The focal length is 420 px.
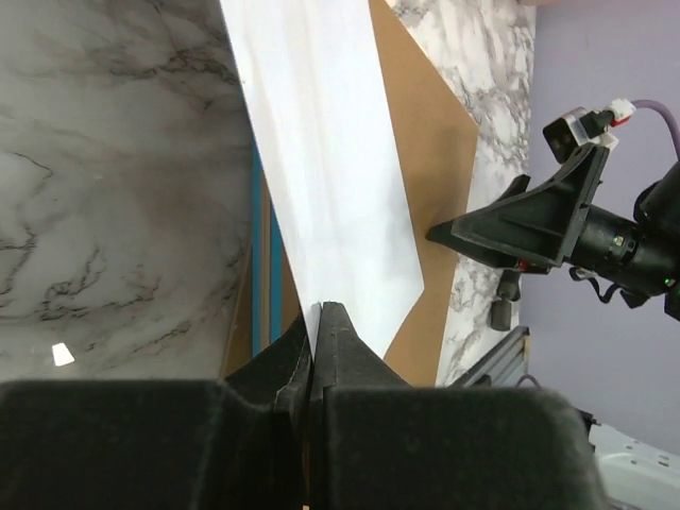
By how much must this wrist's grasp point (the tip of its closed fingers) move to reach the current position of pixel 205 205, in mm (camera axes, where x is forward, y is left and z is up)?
(71, 66, 48)

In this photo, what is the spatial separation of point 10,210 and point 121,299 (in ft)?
0.183

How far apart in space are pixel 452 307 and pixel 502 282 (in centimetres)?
17.5

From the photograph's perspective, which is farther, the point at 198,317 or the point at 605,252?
the point at 605,252

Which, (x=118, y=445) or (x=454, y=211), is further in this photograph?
(x=454, y=211)

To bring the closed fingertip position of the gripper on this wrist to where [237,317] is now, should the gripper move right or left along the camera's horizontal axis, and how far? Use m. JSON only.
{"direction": "left", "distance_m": 0.055}

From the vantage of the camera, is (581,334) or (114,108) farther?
(581,334)

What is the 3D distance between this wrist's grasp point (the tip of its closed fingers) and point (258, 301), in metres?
0.111

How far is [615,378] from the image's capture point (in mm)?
697

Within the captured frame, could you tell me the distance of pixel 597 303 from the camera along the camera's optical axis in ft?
2.289

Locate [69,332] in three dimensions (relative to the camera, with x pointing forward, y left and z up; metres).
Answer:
(0.174, 0.115, -0.030)

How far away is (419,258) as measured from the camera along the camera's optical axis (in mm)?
411

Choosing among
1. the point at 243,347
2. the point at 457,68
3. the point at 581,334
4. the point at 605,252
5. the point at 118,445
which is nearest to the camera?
the point at 118,445

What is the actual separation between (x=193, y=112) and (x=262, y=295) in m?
0.108

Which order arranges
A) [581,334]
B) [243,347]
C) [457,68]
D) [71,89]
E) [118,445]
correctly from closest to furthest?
[118,445]
[71,89]
[243,347]
[457,68]
[581,334]

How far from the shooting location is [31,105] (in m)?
0.156

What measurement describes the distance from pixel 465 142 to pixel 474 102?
0.190 ft

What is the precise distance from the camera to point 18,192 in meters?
0.156

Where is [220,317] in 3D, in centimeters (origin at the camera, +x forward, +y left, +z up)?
(23.4, 6.9, -3.2)

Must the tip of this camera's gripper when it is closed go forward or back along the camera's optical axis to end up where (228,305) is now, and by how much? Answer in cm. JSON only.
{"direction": "forward", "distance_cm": 8.9}

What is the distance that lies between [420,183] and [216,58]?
0.761ft

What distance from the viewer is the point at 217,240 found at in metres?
0.228

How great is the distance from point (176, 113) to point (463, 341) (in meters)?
0.448

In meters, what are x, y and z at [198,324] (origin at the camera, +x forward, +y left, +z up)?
(0.223, 0.078, -0.035)

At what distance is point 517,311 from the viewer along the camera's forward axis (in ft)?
2.434

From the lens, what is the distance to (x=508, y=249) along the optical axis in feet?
1.056

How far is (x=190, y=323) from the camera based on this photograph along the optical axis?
21.9 centimetres
